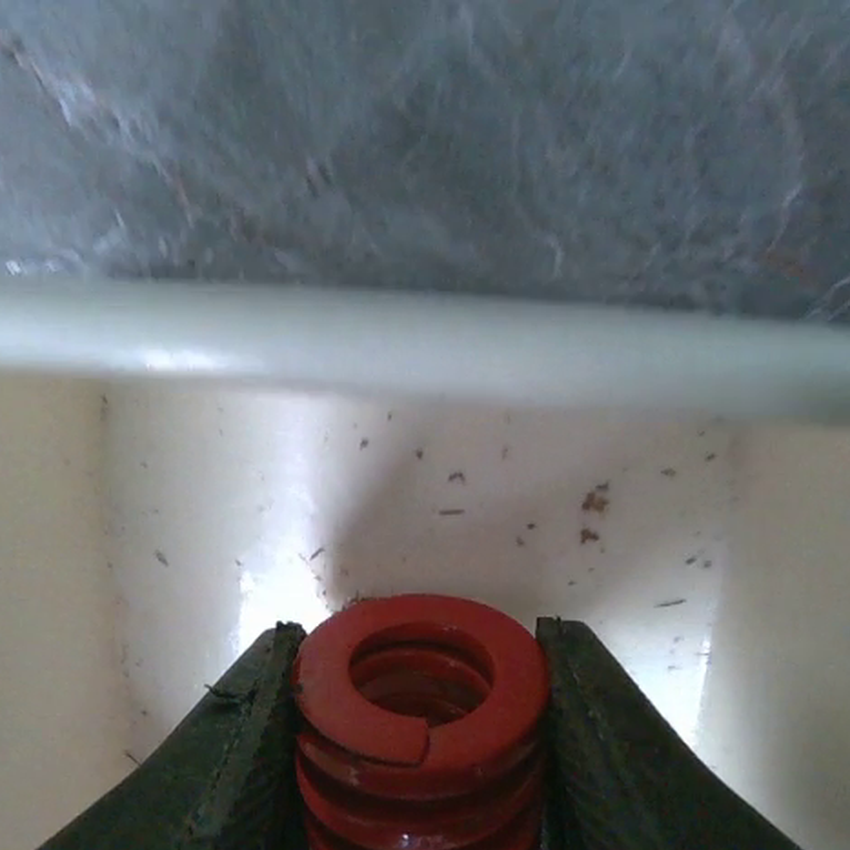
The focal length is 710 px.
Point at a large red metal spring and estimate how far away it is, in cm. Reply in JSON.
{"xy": [423, 690], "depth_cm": 9.3}
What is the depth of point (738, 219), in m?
0.090
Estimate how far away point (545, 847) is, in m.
0.086
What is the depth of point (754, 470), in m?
0.093
